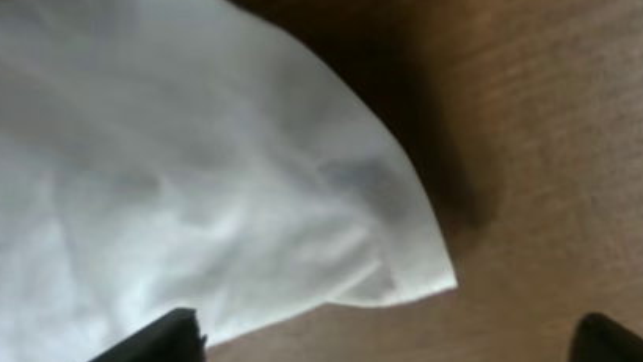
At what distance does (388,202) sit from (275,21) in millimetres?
44

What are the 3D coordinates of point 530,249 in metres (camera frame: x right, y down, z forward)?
(0.049, 0.016, 0.115)

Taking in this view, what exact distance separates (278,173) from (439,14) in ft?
0.161

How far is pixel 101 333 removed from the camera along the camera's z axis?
0.546 ft

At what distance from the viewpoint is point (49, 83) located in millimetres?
122

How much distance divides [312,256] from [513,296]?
0.167 ft

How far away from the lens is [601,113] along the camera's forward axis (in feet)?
0.308

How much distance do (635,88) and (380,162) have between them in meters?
0.052

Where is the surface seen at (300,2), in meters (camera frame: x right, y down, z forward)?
(-0.004, -0.035, 0.099)

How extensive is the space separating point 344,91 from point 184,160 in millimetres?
47

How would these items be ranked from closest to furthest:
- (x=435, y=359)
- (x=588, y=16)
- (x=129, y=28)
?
1. (x=588, y=16)
2. (x=129, y=28)
3. (x=435, y=359)

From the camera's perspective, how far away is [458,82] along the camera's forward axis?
0.324ft

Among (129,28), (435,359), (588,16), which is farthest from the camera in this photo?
(435,359)

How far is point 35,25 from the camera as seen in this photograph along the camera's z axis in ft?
0.374

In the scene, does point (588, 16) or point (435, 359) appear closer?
point (588, 16)

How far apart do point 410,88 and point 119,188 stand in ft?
0.253

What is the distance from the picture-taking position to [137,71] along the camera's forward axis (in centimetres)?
11.3

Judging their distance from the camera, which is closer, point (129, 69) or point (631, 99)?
point (631, 99)

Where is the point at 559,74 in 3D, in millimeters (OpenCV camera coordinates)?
(46, -21, 92)

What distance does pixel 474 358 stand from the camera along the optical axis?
0.139 meters

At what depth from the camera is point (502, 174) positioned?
0.107m

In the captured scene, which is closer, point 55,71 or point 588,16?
point 588,16

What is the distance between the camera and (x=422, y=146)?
10.9 centimetres
